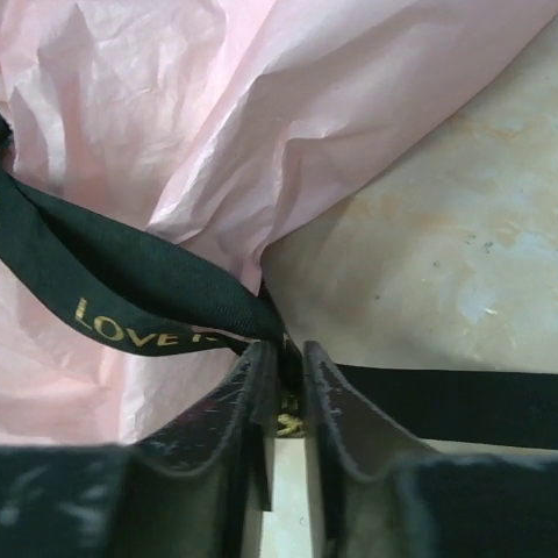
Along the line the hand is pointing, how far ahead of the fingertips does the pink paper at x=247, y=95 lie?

Close to 0.050 m.

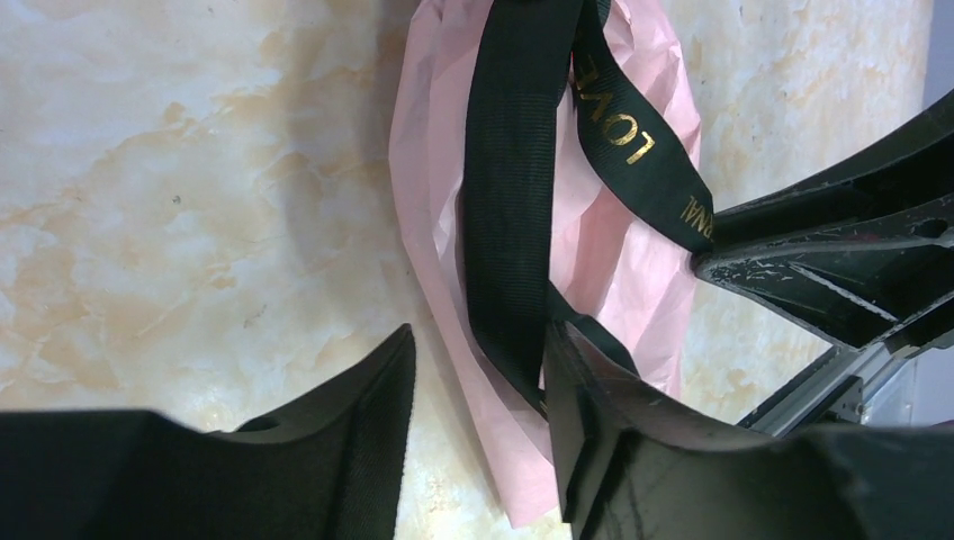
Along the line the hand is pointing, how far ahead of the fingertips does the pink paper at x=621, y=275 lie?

Close to 0.043 m.

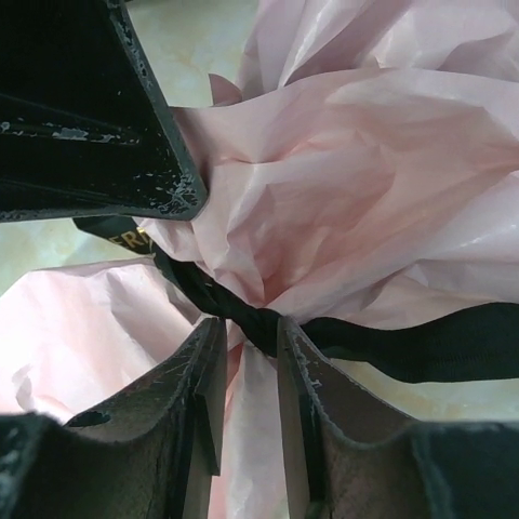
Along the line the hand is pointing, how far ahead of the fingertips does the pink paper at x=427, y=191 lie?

Close to 0.026 m.

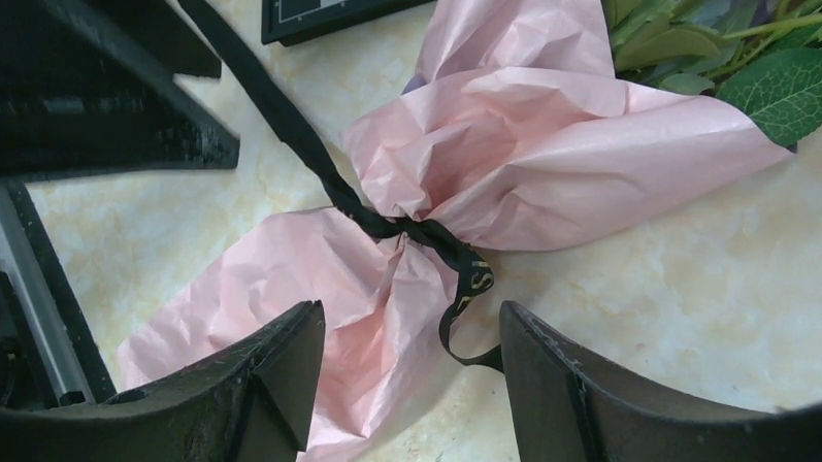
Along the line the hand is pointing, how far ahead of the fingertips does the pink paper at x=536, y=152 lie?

Close to 0.070 m.

